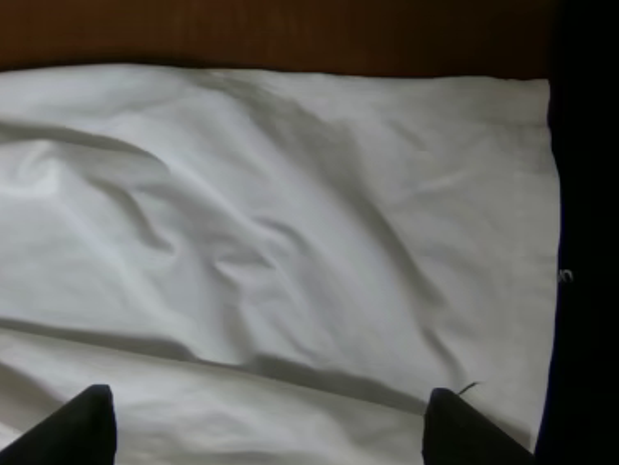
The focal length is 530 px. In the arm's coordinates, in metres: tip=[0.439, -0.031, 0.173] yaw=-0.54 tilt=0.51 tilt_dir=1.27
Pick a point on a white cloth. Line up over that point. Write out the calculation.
White cloth: pixel (248, 244)
Going straight down, the gripper lands at: (319, 324)
Offset right in the picture ≈ -0.038 m
Offset up in the picture ≈ 0.042 m
Picture right, in the arm's axes = (cos(yaw), sin(yaw)) = (cos(-0.54), sin(-0.54)) = (0.858, -0.514)
Picture up, in the arm's axes = (-sin(yaw), cos(yaw)) = (0.514, 0.858)
Move = offset right × picture right + offset up × picture up = -0.038 × (0.858, -0.514) + 0.042 × (0.514, 0.858) = (-0.011, 0.056) m
New position = tip + move = (0.439, -0.031) + (-0.011, 0.056) = (0.428, 0.025) m
Length of the move = √((-0.011)² + 0.056²) = 0.057 m
Lined up to begin with (within 0.02 m)? 0.057 ≥ 0.02, so no
